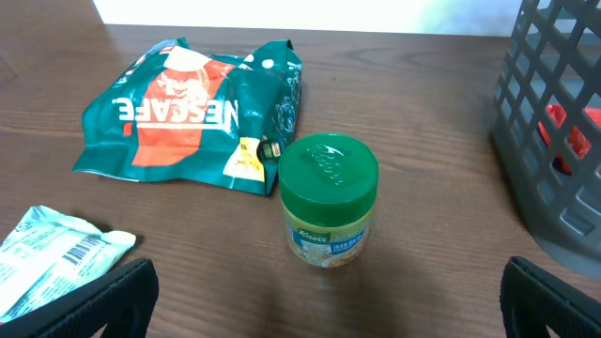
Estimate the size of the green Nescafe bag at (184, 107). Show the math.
True size ≈ 19.8 cm
Edge pixels: (97, 98), (296, 120)
Size in the image = √((296 - 97)² + (120 - 98)²) = 200 px
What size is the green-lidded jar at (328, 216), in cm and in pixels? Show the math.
True size ≈ 9.9 cm
Edge pixels: (328, 133), (328, 267)
Size in the image = 267 - 133 = 134 px
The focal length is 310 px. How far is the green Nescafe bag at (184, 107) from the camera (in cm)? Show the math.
Distance from the camera = focal length × true size / size in the image = 310 × 19.8 / 200 = 30.7 cm
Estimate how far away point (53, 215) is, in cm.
24.4
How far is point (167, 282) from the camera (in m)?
0.233
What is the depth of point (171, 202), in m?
0.288
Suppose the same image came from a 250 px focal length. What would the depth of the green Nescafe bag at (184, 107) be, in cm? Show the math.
Distance from the camera = focal length × true size / size in the image = 250 × 19.8 / 200 = 24.8 cm
